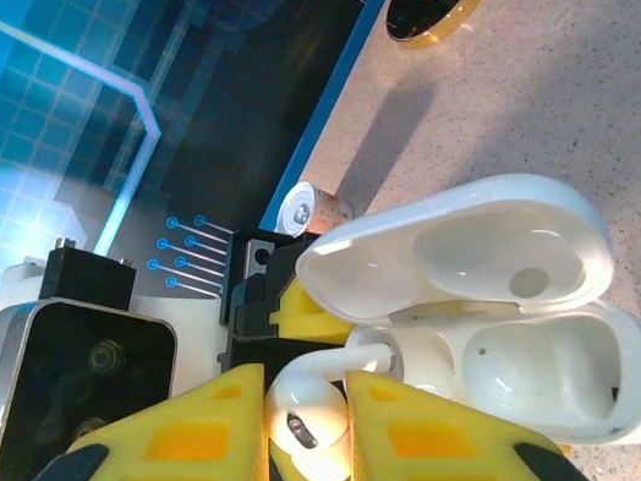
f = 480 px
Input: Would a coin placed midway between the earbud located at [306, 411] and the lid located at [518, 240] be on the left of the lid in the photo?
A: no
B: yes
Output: B: yes
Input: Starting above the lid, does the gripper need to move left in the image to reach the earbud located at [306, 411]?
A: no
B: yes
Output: B: yes
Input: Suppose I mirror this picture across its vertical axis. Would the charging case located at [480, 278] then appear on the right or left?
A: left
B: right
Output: A: left
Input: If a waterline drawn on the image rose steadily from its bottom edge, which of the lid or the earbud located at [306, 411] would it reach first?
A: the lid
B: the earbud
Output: B: the earbud
